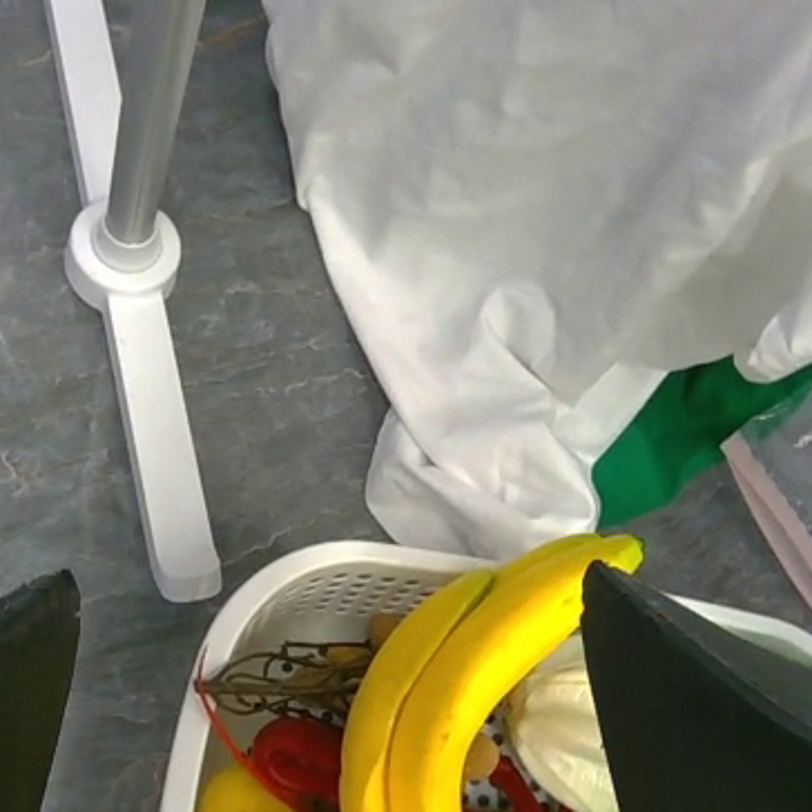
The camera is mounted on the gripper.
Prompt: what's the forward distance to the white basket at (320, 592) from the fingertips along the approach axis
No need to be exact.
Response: 14 cm

